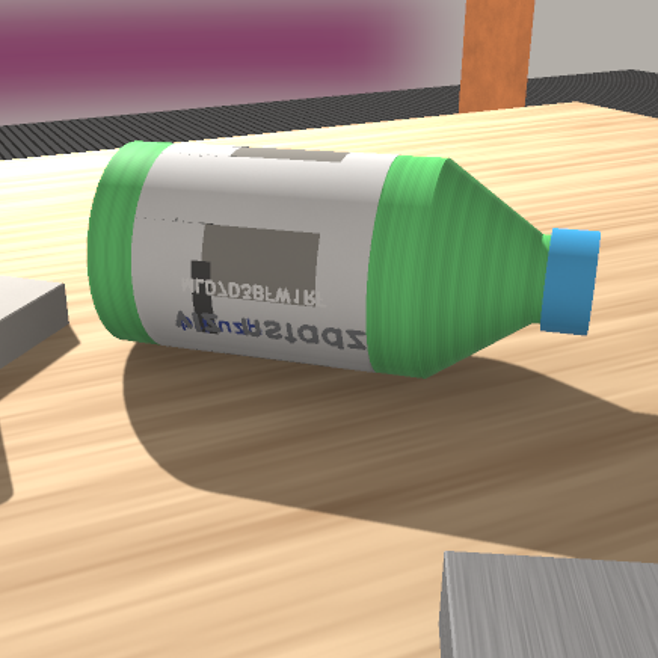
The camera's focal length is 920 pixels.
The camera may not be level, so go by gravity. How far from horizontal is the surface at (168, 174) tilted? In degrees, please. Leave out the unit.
31
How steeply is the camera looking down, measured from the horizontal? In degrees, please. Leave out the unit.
23
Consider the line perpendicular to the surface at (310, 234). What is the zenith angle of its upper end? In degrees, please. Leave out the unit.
59
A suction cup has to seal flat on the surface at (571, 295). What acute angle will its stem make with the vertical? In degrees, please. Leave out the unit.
85
